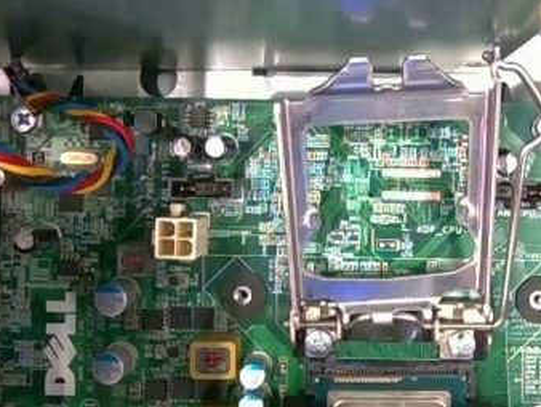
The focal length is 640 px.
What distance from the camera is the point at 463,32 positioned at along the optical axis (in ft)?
0.380

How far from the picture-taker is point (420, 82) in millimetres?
127

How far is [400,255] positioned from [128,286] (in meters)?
0.068

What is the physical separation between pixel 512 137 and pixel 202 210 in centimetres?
8.1

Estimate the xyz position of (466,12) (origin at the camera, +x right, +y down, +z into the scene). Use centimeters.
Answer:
(3.3, -3.2, 10.1)

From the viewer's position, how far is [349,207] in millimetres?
160

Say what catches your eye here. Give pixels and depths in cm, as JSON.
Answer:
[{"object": "green mobo", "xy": [66, 261], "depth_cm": 16.9}]

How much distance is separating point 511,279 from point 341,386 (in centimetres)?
5.0

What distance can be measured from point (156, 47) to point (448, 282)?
0.089 metres

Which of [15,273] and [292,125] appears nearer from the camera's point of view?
[292,125]

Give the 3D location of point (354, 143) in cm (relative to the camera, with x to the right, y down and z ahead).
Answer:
(2.1, -1.5, 15.9)

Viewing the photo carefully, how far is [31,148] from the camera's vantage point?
171 mm

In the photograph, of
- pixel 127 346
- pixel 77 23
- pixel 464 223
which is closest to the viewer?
pixel 77 23

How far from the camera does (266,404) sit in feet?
0.529

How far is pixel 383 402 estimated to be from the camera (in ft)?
0.500

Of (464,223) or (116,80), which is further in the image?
(116,80)

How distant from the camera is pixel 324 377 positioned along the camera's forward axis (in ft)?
0.518

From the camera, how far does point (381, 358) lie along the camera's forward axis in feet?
0.512
